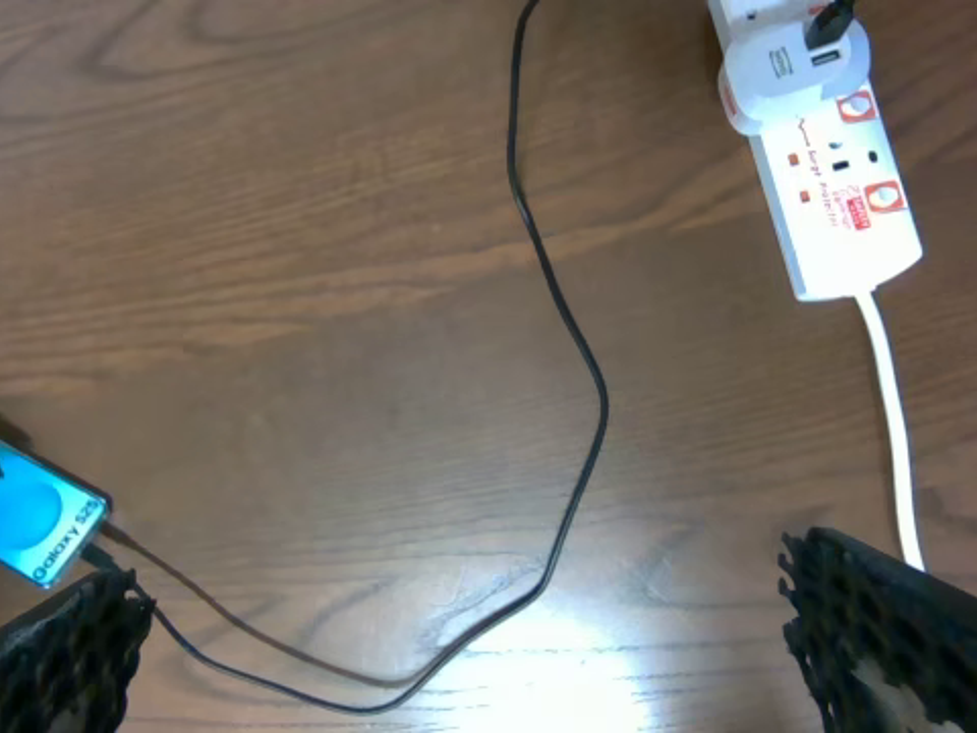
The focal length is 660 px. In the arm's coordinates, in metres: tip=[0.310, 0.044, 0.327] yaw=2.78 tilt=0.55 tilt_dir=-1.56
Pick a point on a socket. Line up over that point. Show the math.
Socket: at (825, 159)
Where the gripper would land: (557, 462)
Error right in the picture: about 0.155 m
Error up in the picture: about 0.176 m
Picture right, in the arm's axes = (cos(yaw), sin(yaw)) = (cos(2.78), sin(2.78)) = (-0.935, 0.354)
Picture up, in the arm's axes = (-sin(yaw), cos(yaw)) = (-0.354, -0.935)
Move = error right * picture right + error up * picture up = 0.155 * (-0.935, 0.354) + 0.176 * (-0.354, -0.935) = (-0.207, -0.110) m
Goal = tip + move = (0.310, 0.044) + (-0.207, -0.110) = (0.103, -0.066) m
Length of the move = sqrt((-0.207)^2 + (-0.110)^2) = 0.234 m
Lined up before the move (within 0.02 m)? 0.234 >= 0.02, so no
